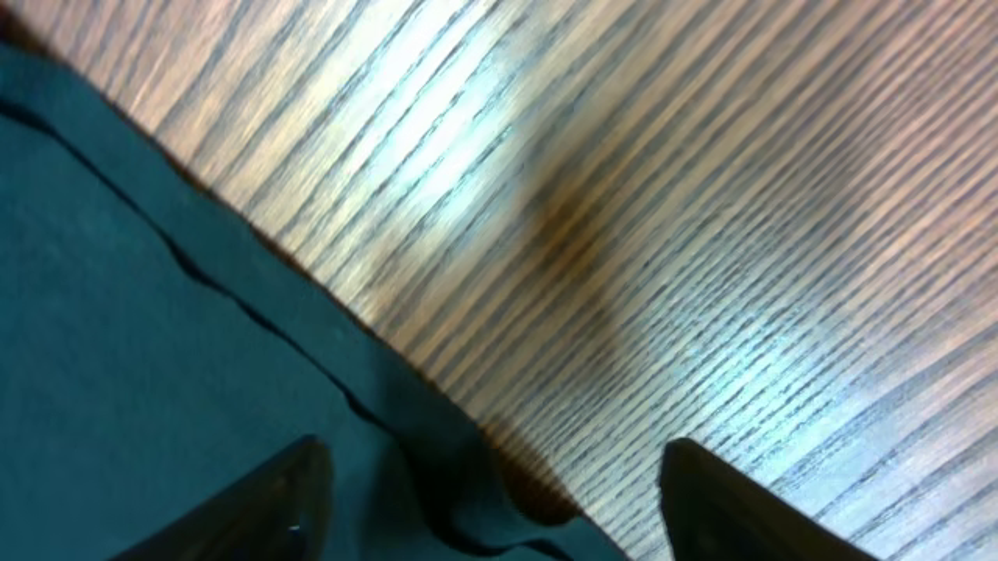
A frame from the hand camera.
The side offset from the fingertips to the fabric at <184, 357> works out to 8.0 centimeters left.
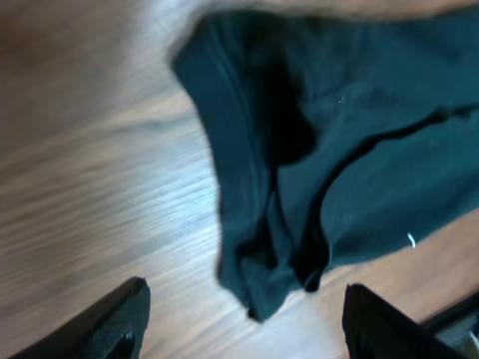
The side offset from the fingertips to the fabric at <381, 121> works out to 7.3 centimeters right.
